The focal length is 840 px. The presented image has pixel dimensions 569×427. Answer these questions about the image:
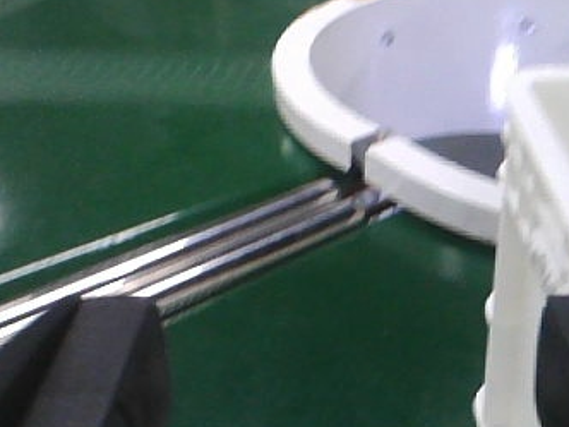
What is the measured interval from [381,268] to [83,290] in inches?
8.81

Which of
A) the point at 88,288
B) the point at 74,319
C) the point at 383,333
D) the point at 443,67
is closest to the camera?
the point at 74,319

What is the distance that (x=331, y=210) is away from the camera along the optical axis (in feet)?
2.38

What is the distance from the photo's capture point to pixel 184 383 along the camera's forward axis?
1.843 ft

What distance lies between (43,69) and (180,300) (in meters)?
0.48

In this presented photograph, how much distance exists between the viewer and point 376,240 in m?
0.69

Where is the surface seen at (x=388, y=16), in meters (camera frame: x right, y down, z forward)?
(0.136, -0.260, 1.096)

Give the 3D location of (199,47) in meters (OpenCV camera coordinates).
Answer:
(-0.106, -0.207, 1.051)

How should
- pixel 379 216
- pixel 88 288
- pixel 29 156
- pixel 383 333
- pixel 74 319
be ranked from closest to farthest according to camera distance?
1. pixel 74 319
2. pixel 383 333
3. pixel 88 288
4. pixel 379 216
5. pixel 29 156

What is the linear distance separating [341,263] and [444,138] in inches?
23.41

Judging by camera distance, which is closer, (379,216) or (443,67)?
(379,216)

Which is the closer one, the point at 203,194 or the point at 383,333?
the point at 383,333

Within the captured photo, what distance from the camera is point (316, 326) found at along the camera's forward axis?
604mm

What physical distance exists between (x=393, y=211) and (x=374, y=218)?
1.9cm

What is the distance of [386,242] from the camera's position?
0.68 meters

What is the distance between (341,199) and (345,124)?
7.6cm

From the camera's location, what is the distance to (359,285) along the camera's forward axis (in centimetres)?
63.9

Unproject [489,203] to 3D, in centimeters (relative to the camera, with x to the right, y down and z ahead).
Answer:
(15.8, -0.7, 65.0)

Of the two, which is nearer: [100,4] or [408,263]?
[408,263]

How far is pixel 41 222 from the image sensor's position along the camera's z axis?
2.388 feet

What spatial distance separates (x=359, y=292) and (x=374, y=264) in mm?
35

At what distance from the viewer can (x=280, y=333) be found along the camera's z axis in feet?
1.96

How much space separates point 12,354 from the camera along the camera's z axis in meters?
0.10
